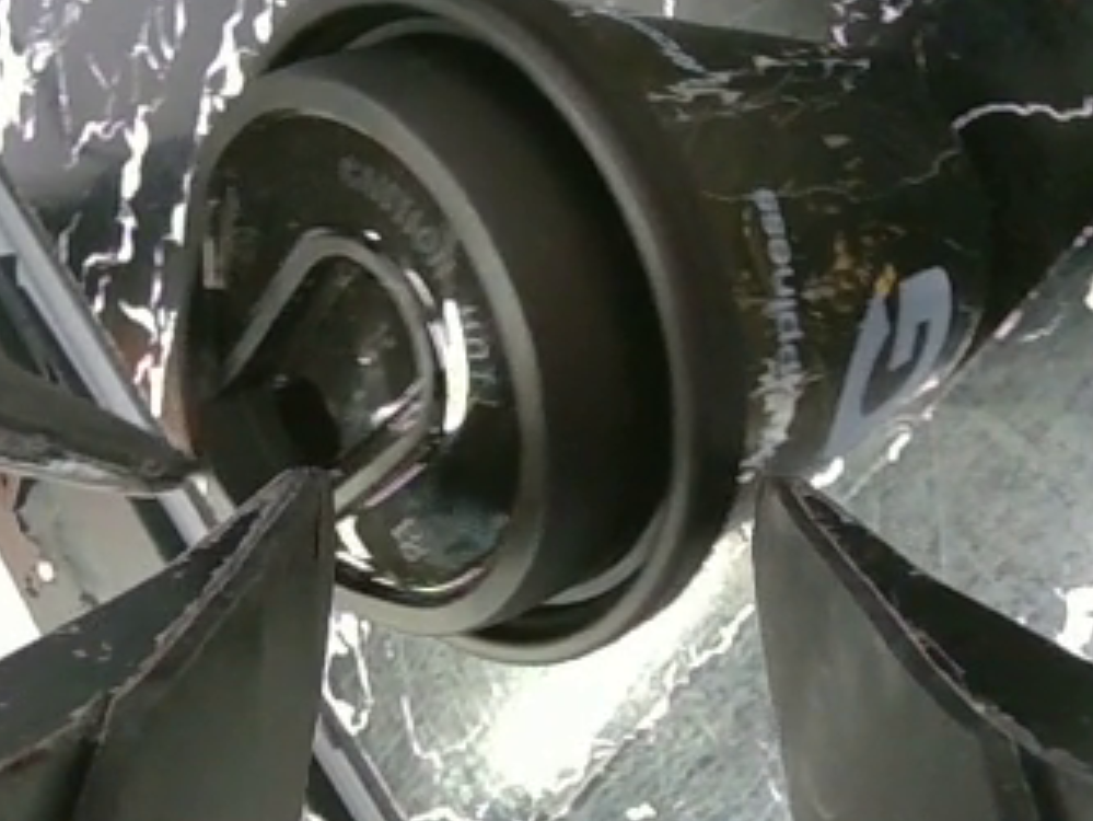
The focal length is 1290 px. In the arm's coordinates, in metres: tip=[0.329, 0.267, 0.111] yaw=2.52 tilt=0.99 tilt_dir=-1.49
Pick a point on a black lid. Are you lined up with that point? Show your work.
Black lid: pixel (425, 310)
Going straight down, the gripper lands at: (542, 499)
Error right in the image ≈ -0.005 m
Error up in the image ≈ 0.023 m
Image right, in the arm's axes = (cos(yaw), sin(yaw)) = (cos(2.52), sin(2.52)) = (-0.813, 0.582)
Image up, in the arm's axes = (-sin(yaw), cos(yaw)) = (-0.582, -0.813)
Move = error right * image right + error up * image up = -0.005 * (-0.813, 0.582) + 0.023 * (-0.582, -0.813) = (-0.009, -0.022) m
Goal = tip + move = (0.329, 0.267) + (-0.009, -0.022) = (0.320, 0.245) m
Length of the move = sqrt((-0.009)^2 + (-0.022)^2) = 0.024 m
Lined up (within 0.02 m)? 0.024 >= 0.02, so no
